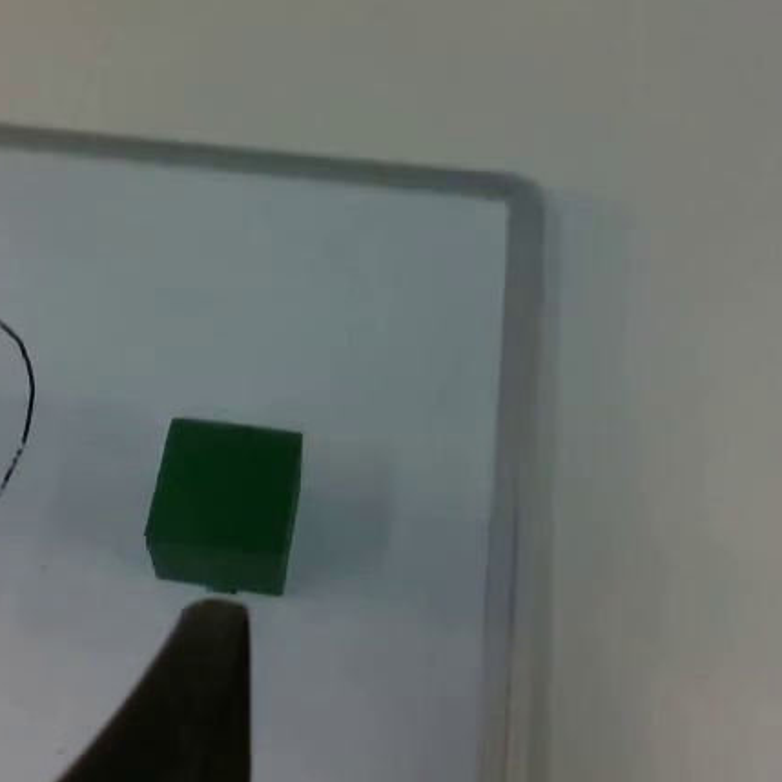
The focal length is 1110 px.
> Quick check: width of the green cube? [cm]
I'd say 5 cm.
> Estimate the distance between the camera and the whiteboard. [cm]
I'd estimate 49 cm.
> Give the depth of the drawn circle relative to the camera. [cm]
About 47 cm from the camera.
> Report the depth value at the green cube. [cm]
Close to 38 cm.
